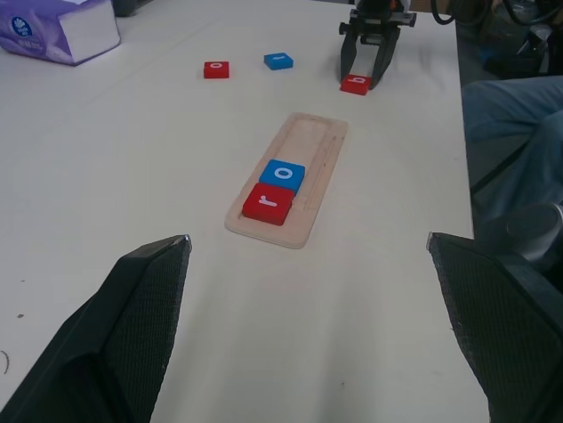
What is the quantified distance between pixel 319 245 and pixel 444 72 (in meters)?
0.32

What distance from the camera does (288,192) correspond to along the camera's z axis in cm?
23.2

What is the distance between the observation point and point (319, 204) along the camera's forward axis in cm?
23.6

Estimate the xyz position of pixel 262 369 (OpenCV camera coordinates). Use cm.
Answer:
(-0.9, 7.1, 15.7)

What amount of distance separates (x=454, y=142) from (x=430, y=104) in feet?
0.22

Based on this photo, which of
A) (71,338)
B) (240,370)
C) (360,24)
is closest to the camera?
(71,338)

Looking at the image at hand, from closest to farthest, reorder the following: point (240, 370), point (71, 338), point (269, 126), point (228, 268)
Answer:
point (71, 338)
point (240, 370)
point (228, 268)
point (269, 126)

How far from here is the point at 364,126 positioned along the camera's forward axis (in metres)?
0.32

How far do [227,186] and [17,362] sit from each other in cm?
15.0

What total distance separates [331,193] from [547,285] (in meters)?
0.18

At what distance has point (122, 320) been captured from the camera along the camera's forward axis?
0.06 m

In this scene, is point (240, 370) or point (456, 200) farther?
point (456, 200)

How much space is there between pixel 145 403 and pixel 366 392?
112mm

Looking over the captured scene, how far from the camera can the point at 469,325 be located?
3.25 inches

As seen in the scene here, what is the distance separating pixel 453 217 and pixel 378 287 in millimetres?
85

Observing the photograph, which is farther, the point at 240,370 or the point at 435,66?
the point at 435,66

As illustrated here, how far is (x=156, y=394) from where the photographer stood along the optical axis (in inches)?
3.00

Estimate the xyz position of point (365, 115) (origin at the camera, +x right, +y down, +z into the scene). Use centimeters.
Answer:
(8.0, -9.1, 33.3)

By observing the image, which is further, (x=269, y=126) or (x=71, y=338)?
(x=269, y=126)

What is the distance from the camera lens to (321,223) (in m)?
0.23

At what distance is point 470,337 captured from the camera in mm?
82

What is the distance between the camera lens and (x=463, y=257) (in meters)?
0.09

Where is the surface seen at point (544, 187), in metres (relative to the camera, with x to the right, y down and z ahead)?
(0.599, -0.055, 0.791)
